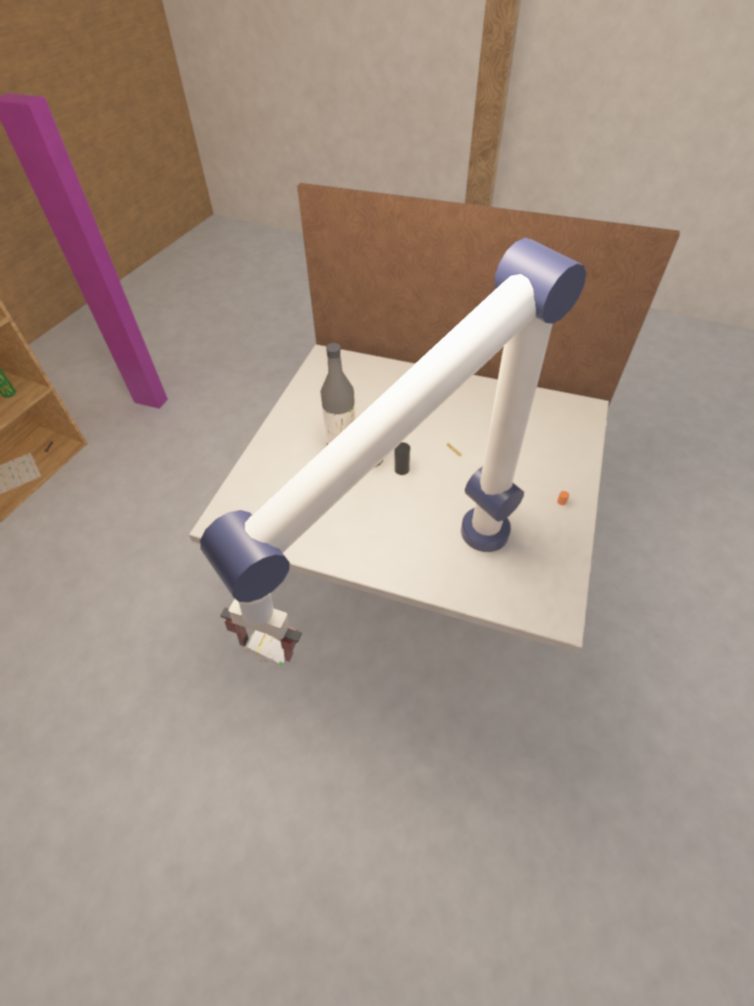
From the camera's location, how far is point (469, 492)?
1088mm

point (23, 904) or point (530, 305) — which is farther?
point (23, 904)

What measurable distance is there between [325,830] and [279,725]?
325 millimetres

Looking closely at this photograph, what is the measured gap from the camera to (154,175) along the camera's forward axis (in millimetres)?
3347

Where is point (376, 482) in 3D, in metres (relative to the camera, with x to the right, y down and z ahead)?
(-0.001, -0.048, 1.295)

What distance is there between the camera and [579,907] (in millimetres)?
1404

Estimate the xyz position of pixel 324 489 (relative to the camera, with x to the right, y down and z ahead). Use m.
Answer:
(-0.065, -0.016, 0.674)

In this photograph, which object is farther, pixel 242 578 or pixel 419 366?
pixel 419 366

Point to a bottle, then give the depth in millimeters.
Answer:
(337, 396), 1191 millimeters

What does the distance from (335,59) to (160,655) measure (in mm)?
3059

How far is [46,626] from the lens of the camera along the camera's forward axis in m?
1.921

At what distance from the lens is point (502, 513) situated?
1067mm

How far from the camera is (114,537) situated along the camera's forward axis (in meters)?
2.153

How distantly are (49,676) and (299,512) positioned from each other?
160.8 cm

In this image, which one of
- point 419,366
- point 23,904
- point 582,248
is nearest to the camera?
point 419,366

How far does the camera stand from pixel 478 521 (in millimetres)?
1132

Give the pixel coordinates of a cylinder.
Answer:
[402, 459]

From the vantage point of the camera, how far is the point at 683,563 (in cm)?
203.9

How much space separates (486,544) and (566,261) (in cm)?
60.1
